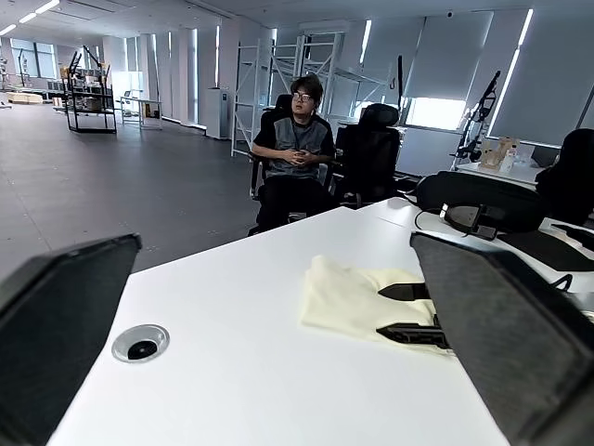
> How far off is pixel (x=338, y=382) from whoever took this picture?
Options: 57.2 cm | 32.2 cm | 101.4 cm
32.2 cm
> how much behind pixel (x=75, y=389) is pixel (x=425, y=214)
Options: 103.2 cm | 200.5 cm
103.2 cm
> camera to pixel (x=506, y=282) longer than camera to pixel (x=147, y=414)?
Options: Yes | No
No
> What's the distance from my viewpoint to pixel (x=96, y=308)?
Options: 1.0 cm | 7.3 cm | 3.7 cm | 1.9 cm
7.3 cm
